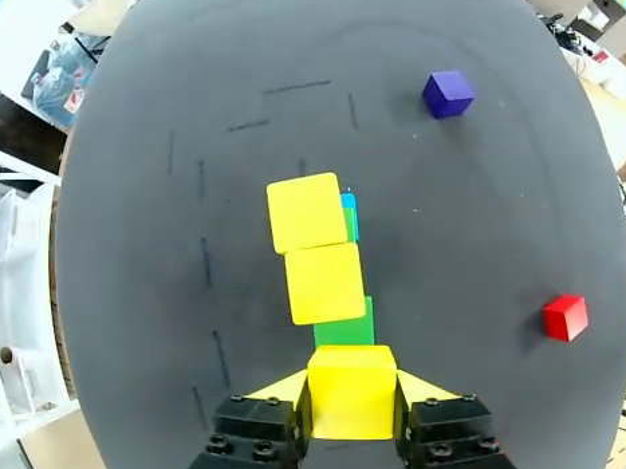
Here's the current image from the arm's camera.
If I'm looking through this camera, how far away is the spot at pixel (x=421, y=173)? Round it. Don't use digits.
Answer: twenty-one centimetres
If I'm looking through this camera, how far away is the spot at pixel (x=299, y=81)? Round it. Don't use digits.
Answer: twenty-three centimetres
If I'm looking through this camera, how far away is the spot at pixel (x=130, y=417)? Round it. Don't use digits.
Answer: nineteen centimetres
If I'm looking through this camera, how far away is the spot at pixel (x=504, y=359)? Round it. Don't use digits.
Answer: eighteen centimetres
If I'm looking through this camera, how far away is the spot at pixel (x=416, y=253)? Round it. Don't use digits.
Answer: twenty centimetres
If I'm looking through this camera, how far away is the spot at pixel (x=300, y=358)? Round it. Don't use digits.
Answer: nineteen centimetres
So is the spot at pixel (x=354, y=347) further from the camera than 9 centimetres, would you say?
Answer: yes
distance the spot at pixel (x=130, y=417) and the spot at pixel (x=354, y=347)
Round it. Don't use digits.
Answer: twenty-five centimetres
